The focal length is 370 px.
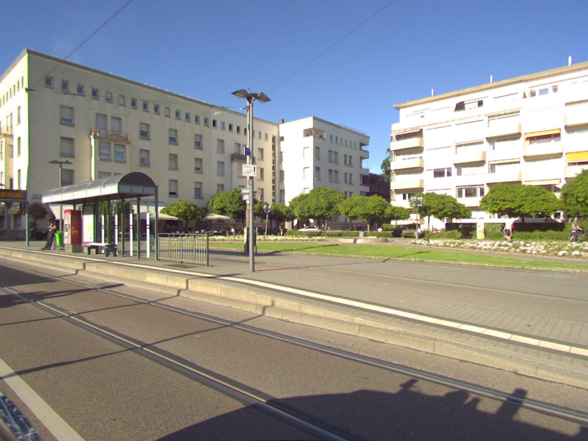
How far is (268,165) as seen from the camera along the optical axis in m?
61.8

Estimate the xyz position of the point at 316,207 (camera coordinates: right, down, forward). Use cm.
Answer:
(258, -139, 4180)

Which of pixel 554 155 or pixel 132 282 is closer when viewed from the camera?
pixel 132 282

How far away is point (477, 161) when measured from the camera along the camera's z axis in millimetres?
46014

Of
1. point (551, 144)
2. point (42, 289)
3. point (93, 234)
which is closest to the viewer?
point (42, 289)

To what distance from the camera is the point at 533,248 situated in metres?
17.9

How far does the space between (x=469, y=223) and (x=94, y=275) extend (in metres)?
46.3

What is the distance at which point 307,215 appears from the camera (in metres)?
42.4

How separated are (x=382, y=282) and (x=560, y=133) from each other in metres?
44.7

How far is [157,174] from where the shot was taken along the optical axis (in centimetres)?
4656

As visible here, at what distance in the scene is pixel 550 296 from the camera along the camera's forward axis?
7.33m

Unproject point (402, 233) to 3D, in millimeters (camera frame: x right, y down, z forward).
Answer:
(13154, 1531, 44275)

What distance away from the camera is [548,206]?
93.6 ft

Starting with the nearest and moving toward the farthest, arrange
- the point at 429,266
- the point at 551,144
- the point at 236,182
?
1. the point at 429,266
2. the point at 551,144
3. the point at 236,182

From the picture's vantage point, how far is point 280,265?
12.4 m

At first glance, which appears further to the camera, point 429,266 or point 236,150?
point 236,150

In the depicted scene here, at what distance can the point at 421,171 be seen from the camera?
168ft

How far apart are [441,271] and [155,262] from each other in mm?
9293

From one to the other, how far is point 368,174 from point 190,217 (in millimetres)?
41536

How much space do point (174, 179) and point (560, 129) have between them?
46.5 meters

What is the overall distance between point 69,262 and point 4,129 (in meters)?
41.6

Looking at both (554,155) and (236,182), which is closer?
(554,155)

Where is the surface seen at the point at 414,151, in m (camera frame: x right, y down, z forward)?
(17.04, -9.53, 51.82)
